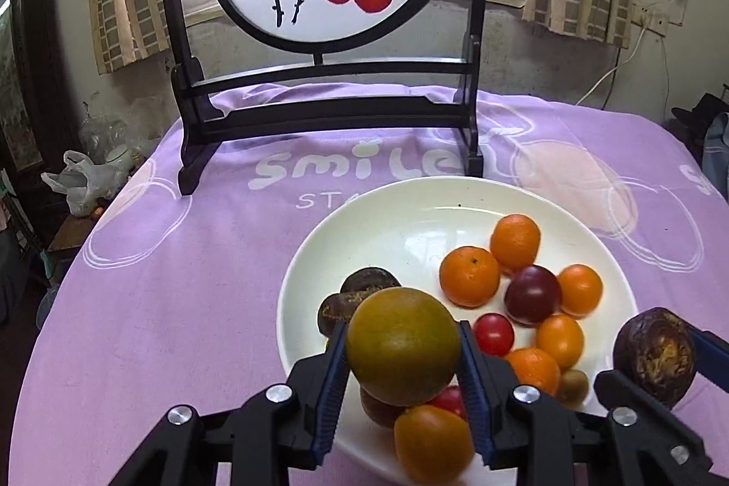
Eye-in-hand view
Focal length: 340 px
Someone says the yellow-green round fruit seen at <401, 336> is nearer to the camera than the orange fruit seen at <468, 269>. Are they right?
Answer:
yes
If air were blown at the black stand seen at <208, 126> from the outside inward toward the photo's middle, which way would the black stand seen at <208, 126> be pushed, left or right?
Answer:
right
